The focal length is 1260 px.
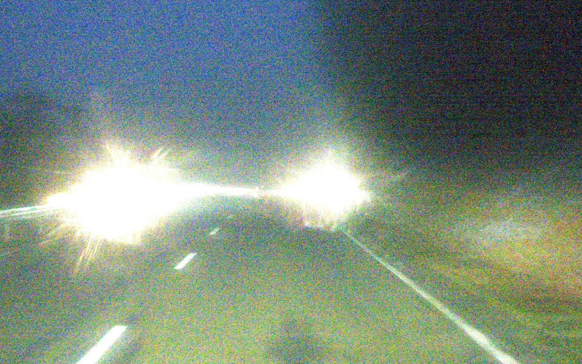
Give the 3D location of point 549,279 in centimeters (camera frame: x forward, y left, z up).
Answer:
(1616, -331, -124)

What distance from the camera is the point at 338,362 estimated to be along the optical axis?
34.3 feet

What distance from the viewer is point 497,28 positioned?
36437 millimetres

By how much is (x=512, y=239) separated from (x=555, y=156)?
24.4 ft

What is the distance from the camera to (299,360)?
1046 cm

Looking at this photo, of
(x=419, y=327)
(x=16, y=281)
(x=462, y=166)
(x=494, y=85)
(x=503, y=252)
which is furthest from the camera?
(x=494, y=85)

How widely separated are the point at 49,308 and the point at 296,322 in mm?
3022

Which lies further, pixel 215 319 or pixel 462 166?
pixel 462 166

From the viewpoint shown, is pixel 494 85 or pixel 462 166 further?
pixel 494 85

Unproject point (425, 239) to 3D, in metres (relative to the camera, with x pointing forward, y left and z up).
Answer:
(27.29, -2.91, -1.24)

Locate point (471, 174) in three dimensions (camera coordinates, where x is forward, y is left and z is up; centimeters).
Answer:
(3841, -549, 21)

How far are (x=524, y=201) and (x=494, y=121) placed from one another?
18124 millimetres

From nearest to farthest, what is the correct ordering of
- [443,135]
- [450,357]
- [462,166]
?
[450,357] → [462,166] → [443,135]

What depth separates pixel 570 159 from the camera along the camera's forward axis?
25073mm

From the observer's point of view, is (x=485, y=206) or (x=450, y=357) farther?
(x=485, y=206)

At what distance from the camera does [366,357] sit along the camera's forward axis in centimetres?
1078

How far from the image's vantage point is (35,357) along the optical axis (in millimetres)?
10598

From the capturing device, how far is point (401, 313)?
14180 millimetres

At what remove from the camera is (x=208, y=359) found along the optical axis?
34.3ft

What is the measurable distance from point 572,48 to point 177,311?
15.6 meters

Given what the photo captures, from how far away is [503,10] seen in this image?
31.8 m

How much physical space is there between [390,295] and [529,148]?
1838cm

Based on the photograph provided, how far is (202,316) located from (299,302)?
209 centimetres
